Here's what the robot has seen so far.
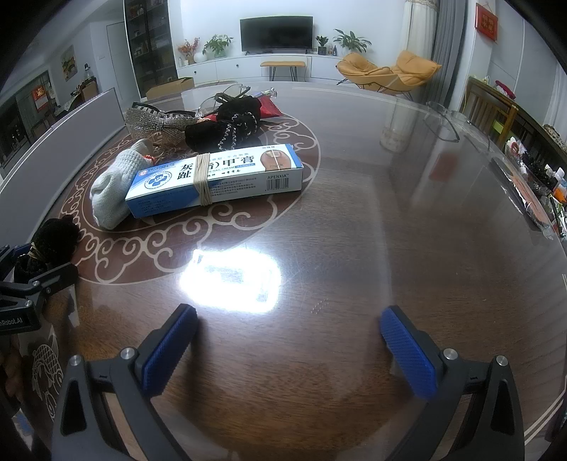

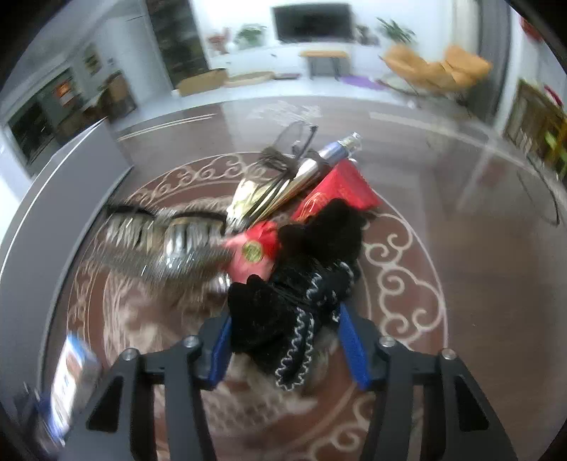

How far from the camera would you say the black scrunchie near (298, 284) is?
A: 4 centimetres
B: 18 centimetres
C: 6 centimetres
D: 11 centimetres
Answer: D
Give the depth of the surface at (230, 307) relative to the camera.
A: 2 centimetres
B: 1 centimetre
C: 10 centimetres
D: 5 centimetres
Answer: C
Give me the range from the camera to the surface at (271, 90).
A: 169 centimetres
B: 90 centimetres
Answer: A
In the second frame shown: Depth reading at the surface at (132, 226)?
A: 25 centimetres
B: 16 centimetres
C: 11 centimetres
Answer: C
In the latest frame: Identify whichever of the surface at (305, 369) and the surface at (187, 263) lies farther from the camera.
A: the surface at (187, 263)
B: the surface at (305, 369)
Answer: A
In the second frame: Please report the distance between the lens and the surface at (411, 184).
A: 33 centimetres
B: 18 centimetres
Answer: B
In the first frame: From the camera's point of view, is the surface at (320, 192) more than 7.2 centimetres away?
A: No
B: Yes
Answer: B
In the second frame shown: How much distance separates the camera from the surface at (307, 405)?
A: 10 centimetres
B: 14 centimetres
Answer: A
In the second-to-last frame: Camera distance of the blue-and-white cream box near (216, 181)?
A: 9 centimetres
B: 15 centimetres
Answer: B
